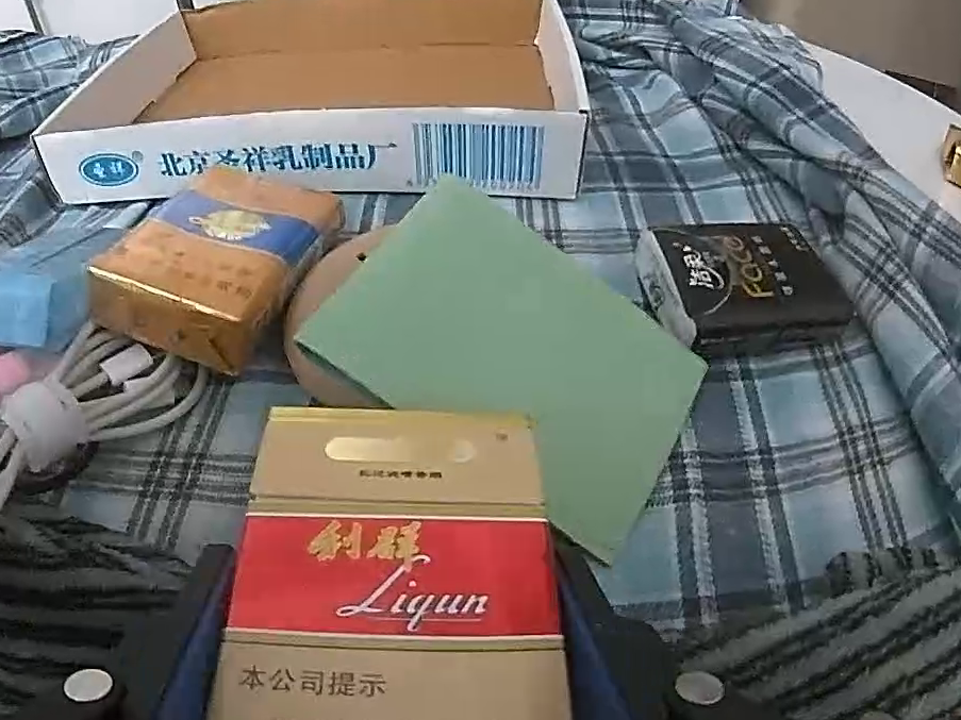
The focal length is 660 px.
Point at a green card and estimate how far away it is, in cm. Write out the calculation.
Location: (506, 364)
Opposite edges: (366, 257), (666, 463)
Apparent size = √((666 - 366)² + (463 - 257)²) = 364 px
Real size ≈ 9.6 cm
Depth = focal length × real size / apparent size = 660 × 9.6 / 364 = 17.4 cm
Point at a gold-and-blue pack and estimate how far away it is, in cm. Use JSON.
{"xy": [208, 268], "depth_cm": 18.5}
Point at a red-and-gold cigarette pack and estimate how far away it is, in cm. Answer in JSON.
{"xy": [388, 640], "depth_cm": 9.7}
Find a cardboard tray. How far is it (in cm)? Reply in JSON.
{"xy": [314, 156], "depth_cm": 24.7}
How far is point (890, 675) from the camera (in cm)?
8.3
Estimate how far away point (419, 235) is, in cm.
17.4
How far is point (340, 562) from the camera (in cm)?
10.8
